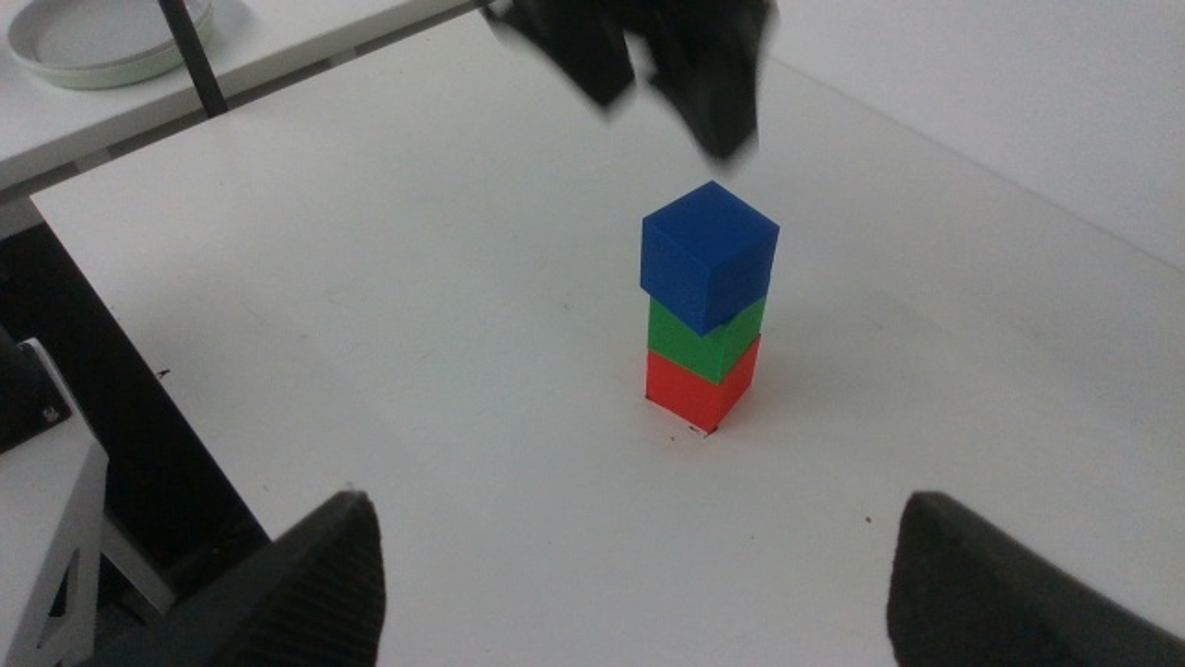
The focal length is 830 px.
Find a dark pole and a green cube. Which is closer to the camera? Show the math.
Dark pole: pixel (182, 36), depth ≈ 69.5 cm
Green cube: pixel (710, 352), depth ≈ 46.6 cm
Compare the depths: 46.6 < 69.5
Closer to the camera: green cube
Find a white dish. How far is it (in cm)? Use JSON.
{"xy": [87, 43], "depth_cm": 80.5}
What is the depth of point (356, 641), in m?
0.108
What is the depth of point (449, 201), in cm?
66.6
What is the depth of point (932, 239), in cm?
64.4
